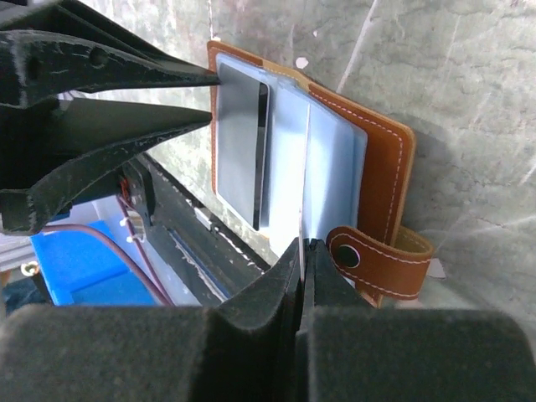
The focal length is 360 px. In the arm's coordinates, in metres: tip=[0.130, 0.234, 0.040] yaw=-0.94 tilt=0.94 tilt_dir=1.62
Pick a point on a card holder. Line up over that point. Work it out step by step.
Card holder: at (382, 253)
Going straight down, the gripper lands at: (358, 223)
Offset right in the picture ≈ 0.033 m
Offset up in the picture ≈ 0.008 m, ignoring height (the point only appears below the landing spot because of the viewpoint)
Picture right, in the arm's axes = (cos(yaw), sin(yaw)) = (cos(-0.94), sin(-0.94)) = (0.590, -0.808)
Picture up, in the arm's axes = (-sin(yaw), cos(yaw)) = (0.808, 0.590)
Move = offset right × picture right + offset up × picture up = 0.033 × (0.590, -0.808) + 0.008 × (0.808, 0.590) = (0.026, -0.022) m
Target = tip + move = (0.130, 0.234) + (0.026, -0.022) = (0.156, 0.212) m
Length of the move = √(0.026² + (-0.022)²) = 0.034 m
Lined up before the move (within 0.02 m)? 0.034 ≥ 0.02, so no
